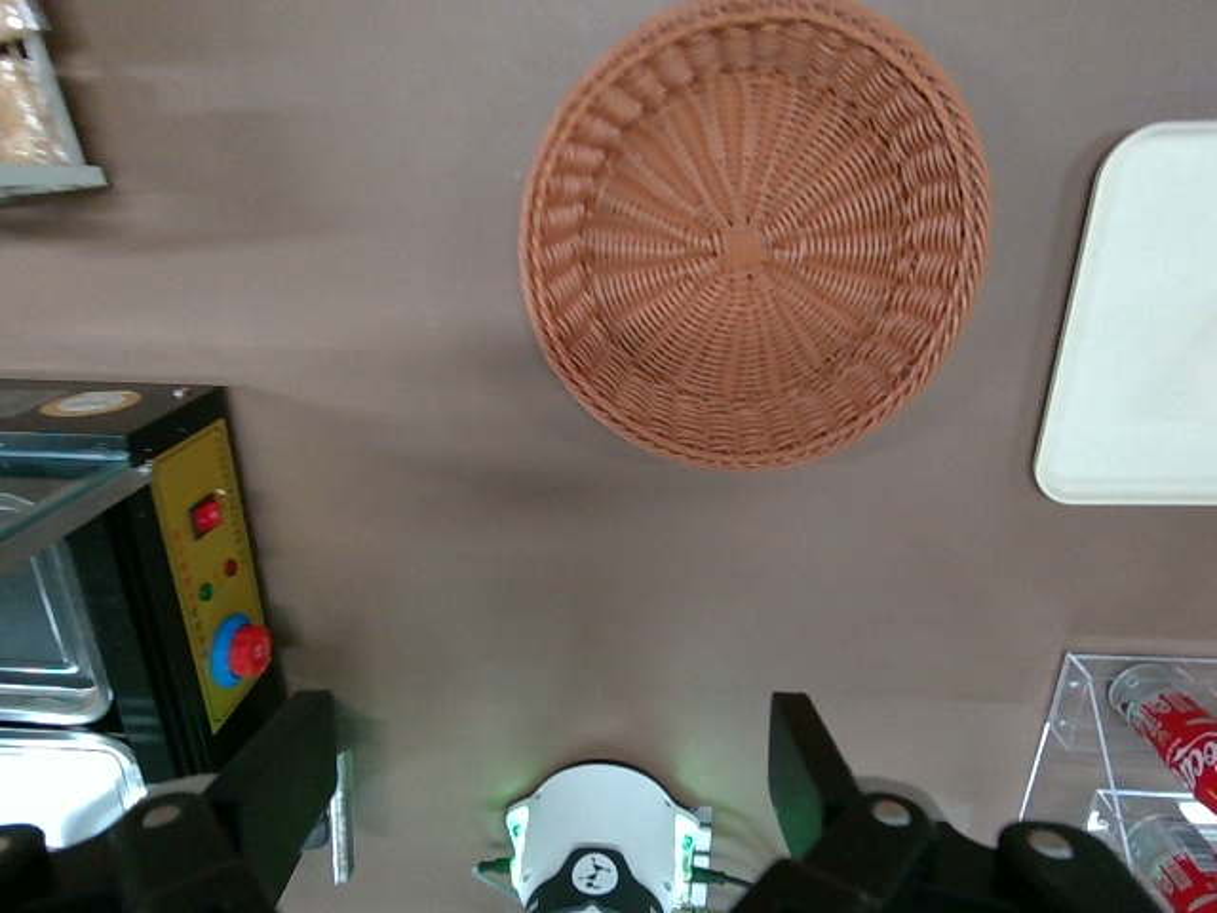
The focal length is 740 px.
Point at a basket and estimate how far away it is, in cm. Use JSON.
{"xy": [753, 223], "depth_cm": 49.9}
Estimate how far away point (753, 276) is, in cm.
51.3
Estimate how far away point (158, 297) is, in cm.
55.6
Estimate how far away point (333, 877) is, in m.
0.788
